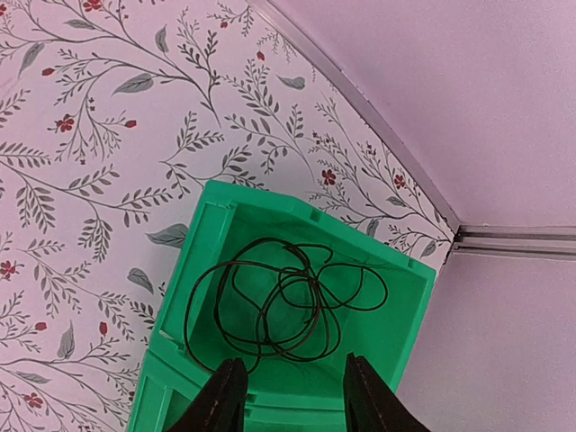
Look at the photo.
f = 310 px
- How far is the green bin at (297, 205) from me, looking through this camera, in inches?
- About 6.6 inches
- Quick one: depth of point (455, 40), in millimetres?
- About 195 millimetres
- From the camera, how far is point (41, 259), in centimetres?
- About 16.5 centimetres
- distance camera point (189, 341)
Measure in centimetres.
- About 18.3 centimetres
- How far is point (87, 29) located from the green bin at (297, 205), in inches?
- About 8.5 inches
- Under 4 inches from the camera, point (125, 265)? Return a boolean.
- False
